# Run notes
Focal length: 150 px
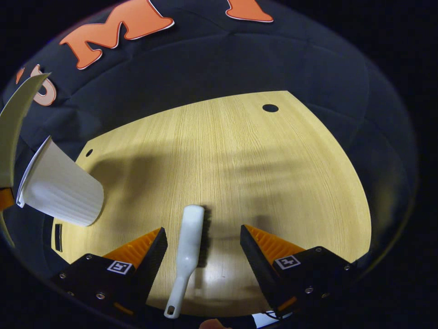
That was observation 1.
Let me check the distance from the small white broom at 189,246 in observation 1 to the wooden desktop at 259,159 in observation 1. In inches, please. 8.5
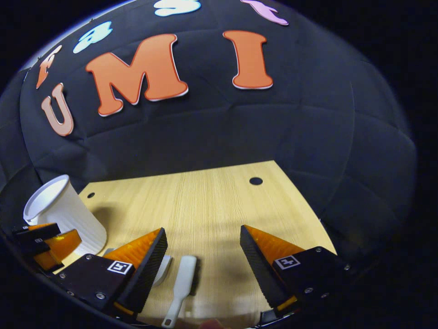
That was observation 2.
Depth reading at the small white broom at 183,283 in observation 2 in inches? 7.0
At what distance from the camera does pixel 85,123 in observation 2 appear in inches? 14.3
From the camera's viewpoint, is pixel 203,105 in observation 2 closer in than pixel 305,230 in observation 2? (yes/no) no
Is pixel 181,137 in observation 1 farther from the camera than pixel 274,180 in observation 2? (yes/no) no
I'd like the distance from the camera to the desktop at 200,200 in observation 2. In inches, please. 17.2
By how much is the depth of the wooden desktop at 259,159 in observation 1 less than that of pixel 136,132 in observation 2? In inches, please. 6.4
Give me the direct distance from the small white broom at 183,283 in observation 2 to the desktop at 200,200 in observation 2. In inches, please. 11.1
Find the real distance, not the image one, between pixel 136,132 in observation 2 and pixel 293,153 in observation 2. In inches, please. 23.8
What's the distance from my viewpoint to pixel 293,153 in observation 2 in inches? 22.3
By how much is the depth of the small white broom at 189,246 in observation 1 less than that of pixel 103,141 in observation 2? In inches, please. 10.1
